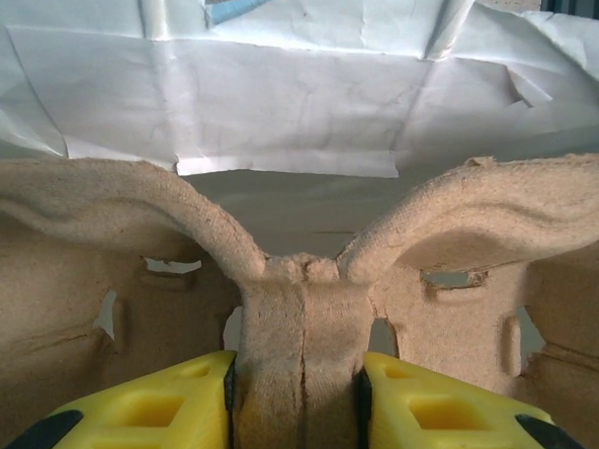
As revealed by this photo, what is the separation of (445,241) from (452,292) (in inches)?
1.30

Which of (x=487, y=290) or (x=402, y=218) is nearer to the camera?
(x=402, y=218)

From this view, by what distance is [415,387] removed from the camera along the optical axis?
0.071 meters

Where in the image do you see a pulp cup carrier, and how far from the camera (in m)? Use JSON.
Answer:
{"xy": [89, 217], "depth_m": 0.079}

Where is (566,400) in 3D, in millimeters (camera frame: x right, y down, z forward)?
(80, 53, 118)

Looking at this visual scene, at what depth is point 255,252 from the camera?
7.1cm

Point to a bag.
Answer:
(291,96)

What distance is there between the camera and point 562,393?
0.119 m

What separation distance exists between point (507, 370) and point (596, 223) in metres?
0.060

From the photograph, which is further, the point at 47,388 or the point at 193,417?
the point at 47,388

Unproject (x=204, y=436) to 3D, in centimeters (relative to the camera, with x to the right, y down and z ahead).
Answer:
(-1.5, 3.3, 6.0)

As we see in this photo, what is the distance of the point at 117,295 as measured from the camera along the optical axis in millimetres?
112

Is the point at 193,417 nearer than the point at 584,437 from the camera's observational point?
Yes

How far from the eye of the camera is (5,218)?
89mm

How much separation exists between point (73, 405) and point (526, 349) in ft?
0.412

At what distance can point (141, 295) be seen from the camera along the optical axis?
0.110m

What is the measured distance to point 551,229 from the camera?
81 millimetres

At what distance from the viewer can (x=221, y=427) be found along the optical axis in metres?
0.069

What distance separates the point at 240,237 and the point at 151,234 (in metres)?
0.027
